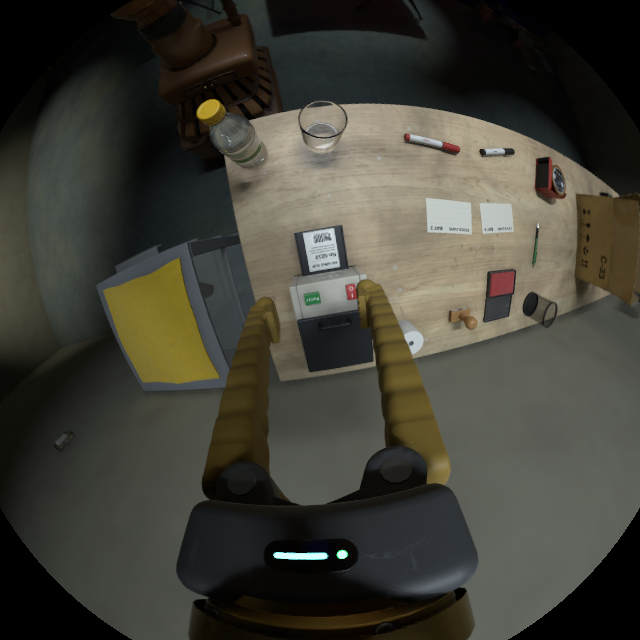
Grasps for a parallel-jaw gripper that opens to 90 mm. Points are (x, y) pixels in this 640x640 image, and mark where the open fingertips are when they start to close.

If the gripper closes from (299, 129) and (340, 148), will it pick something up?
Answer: Yes

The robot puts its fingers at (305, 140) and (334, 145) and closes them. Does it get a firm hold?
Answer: No

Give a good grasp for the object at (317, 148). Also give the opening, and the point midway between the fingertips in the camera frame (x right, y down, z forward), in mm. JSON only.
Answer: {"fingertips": [[296, 141], [343, 146]], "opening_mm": 82, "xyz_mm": [0, -299, 296]}

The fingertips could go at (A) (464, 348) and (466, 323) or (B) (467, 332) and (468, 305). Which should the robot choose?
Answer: B

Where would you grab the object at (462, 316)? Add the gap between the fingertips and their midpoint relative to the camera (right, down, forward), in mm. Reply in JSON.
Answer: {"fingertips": [[459, 332], [475, 308]], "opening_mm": 69, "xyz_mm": [351, 1, 453]}

